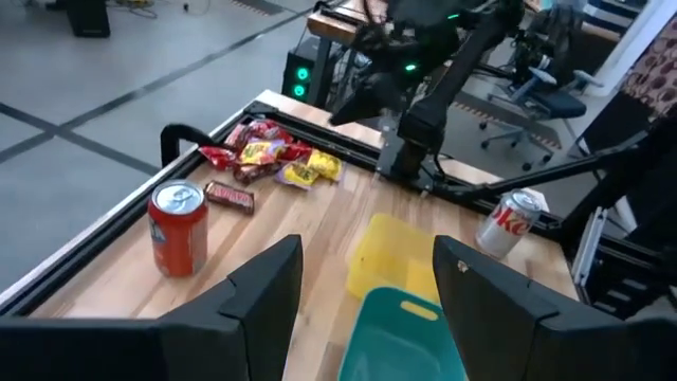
Question: depth from camera for the spot at pixel x=380, y=328
(in inches)
Answer: roughly 17.9 inches

Question: depth from camera for the spot at pixel x=300, y=314
(in inches)
Answer: roughly 18.0 inches

Question: depth from camera for the spot at pixel x=639, y=69
(in inches)
Answer: roughly 121.4 inches

Question: depth from camera for the spot at pixel x=604, y=21
(in inches)
Answer: roughly 127.0 inches

Question: depth from camera for the spot at pixel x=527, y=182
(in inches)
Answer: roughly 26.3 inches

Question: depth from camera for the spot at pixel x=559, y=87
(in inches)
Answer: roughly 111.6 inches

Question: Say whether the spot at pixel x=305, y=291 is located less than 30 inches from the camera that shot this. Write 1 for yes and 0 for no.
Answer: 1

